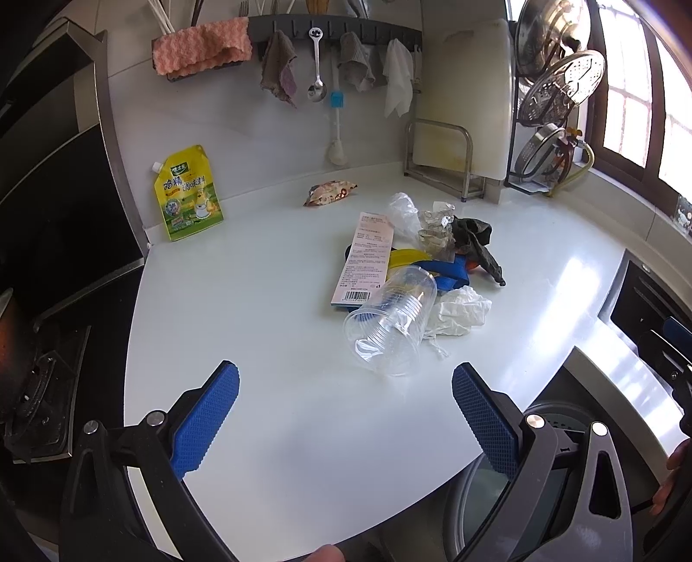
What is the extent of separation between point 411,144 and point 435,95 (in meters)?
0.16

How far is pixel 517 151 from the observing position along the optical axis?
446 mm

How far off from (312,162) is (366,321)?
1.529 feet

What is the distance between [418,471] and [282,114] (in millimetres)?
618

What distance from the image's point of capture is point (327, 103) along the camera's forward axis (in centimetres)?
48.4

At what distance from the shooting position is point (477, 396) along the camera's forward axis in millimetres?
85

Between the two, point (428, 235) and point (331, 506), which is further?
point (428, 235)

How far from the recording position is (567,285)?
306mm

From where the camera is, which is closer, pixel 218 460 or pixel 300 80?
pixel 218 460

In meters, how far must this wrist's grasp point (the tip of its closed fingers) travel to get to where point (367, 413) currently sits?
0.10

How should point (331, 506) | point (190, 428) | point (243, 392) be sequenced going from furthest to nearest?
point (243, 392) → point (331, 506) → point (190, 428)

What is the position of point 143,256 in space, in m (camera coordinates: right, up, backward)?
(-0.400, 0.066, -0.410)

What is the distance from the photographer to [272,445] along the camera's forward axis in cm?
18.0

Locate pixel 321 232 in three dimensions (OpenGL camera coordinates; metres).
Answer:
(-0.040, 0.094, -0.434)

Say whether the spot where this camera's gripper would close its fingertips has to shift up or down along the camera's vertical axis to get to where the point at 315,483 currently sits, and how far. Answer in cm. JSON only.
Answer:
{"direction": "down", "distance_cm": 10.9}

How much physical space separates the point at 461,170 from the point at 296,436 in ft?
1.89

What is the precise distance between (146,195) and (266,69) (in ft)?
1.12

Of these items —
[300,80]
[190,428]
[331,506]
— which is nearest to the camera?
[190,428]

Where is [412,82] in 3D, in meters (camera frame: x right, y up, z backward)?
(0.159, 0.499, -0.481)

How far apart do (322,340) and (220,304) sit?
0.483 feet

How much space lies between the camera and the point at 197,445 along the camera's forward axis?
6.7cm

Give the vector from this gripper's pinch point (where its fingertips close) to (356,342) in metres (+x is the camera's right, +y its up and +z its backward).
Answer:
(0.010, -0.015, -0.115)

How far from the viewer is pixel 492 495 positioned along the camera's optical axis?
15.4 cm

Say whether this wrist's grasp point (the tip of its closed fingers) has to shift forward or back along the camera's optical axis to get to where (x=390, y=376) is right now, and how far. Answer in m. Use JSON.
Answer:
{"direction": "forward", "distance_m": 0.097}

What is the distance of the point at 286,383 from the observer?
227 mm

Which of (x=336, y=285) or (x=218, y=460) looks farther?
(x=336, y=285)

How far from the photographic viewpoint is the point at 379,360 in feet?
0.80
